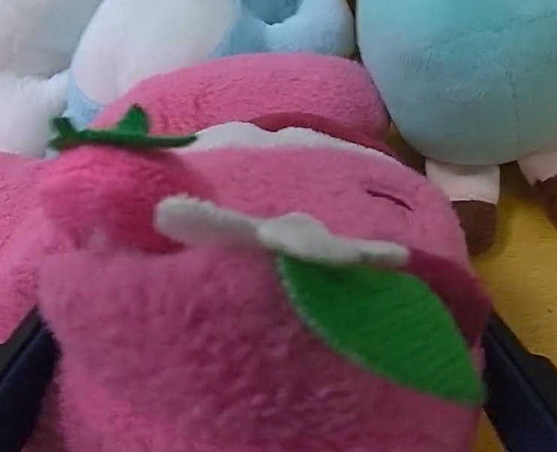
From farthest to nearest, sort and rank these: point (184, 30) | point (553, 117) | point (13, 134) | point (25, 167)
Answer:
point (13, 134) → point (184, 30) → point (25, 167) → point (553, 117)

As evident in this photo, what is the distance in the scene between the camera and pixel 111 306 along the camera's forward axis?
2.73 inches

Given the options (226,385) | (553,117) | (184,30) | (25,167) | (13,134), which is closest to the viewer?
(226,385)

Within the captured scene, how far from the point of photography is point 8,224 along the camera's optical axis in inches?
5.46

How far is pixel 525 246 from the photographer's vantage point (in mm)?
168

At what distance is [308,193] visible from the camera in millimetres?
84

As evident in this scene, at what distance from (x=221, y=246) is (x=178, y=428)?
33 mm

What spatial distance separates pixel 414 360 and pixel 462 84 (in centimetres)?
10.1

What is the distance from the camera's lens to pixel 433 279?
0.08 meters

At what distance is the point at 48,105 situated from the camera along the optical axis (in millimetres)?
263

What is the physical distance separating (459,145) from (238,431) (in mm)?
131

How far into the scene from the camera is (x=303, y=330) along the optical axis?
6.9cm

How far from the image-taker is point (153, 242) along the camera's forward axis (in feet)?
0.23

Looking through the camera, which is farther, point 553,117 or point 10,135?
point 10,135

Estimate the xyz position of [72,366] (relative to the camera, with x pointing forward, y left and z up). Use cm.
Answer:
(8.6, 4.2, -3.0)

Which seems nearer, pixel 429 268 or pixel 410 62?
pixel 429 268

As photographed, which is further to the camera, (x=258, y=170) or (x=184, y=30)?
(x=184, y=30)

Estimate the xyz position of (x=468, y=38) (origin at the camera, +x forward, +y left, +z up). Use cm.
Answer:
(12.8, -6.1, 5.7)

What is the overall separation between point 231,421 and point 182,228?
0.03 meters

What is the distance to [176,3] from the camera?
0.20m

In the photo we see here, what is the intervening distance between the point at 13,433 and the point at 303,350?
0.198 ft

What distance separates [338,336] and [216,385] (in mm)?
20

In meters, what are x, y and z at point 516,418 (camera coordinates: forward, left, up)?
(0.080, -0.048, -0.041)
